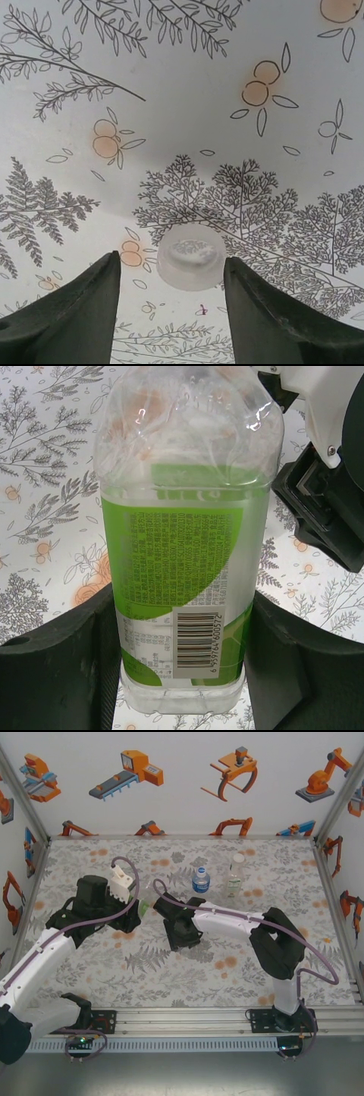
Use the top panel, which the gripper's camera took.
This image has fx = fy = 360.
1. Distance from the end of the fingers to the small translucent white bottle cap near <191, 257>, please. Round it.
Around 3 centimetres to the small translucent white bottle cap near <191, 257>.
